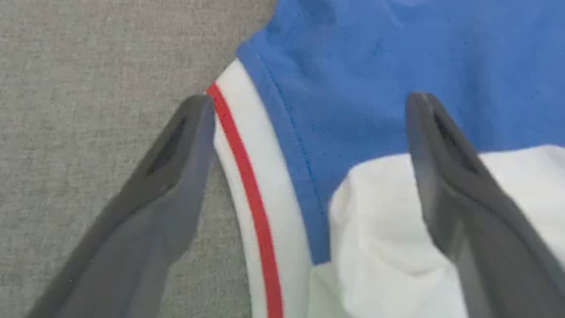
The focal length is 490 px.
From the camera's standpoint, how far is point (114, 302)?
0.231ft

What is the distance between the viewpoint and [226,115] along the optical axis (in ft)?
0.537

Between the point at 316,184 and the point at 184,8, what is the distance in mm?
93

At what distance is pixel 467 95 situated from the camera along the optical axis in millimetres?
173

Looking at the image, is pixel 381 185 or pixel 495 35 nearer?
pixel 381 185

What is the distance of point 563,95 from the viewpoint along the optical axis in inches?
6.80

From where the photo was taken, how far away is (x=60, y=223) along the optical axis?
150 mm

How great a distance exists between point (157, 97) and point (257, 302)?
0.076m

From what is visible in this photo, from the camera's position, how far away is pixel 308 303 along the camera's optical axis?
0.143 metres

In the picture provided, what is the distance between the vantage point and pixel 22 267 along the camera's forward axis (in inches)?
5.67

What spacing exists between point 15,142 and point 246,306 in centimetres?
9.0

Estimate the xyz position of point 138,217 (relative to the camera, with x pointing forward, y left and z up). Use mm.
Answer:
(81, 23, -9)

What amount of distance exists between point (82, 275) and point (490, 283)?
5.7cm

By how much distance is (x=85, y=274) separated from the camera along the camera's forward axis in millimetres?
72

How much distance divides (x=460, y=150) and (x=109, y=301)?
65mm

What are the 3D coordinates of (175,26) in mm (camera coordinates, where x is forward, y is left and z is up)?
(188, 42, 51)

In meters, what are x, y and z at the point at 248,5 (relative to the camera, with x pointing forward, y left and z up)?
(0.196, 0.014, 0.062)

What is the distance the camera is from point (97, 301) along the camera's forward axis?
69mm

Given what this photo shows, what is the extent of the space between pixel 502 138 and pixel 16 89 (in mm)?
165
